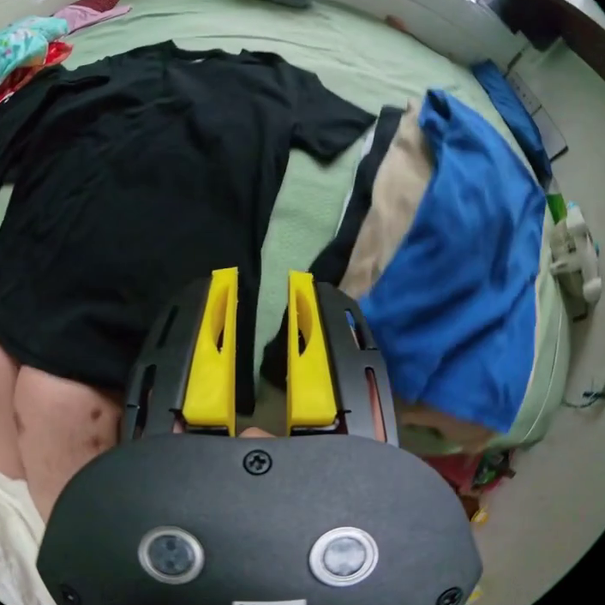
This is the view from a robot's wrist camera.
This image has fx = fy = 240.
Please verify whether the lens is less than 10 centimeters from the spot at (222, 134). No
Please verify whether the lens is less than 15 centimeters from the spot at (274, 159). No
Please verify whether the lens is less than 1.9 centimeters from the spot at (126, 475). No
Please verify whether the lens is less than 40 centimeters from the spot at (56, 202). Yes
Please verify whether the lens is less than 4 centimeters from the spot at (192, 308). No
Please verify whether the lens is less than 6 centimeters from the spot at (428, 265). No
